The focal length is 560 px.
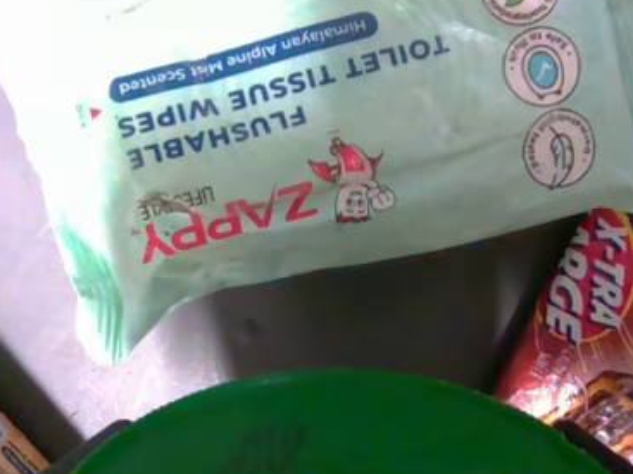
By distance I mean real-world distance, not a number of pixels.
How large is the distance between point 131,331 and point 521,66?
0.09 m

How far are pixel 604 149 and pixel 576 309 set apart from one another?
0.04 m

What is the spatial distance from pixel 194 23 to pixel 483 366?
100mm

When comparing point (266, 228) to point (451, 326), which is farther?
point (451, 326)

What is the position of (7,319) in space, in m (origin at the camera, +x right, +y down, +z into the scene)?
(-0.076, 0.020, 0.138)

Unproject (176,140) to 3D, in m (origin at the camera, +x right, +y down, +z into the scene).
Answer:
(-0.025, -0.017, 0.101)

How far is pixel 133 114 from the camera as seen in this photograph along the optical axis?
0.10m

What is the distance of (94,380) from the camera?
139 millimetres

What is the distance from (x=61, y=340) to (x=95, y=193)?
0.05 metres

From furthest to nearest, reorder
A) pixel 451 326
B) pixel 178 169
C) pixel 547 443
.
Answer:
1. pixel 451 326
2. pixel 178 169
3. pixel 547 443

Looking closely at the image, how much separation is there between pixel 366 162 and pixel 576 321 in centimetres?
6.0

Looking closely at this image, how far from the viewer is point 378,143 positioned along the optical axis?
0.10 metres

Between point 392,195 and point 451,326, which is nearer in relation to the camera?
point 392,195

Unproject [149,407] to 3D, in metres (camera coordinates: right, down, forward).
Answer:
(-0.042, 0.043, 0.139)

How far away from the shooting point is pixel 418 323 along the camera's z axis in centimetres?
13.5

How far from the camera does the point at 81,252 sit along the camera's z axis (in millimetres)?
106

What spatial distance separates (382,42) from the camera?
10.1cm

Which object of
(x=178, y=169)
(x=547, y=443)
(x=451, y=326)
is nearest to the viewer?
(x=547, y=443)

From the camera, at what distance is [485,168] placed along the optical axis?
103 millimetres

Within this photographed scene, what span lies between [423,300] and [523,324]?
0.083ft

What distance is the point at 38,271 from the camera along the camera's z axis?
13.6 centimetres

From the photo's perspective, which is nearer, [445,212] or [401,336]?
[445,212]

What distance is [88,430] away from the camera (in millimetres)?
140
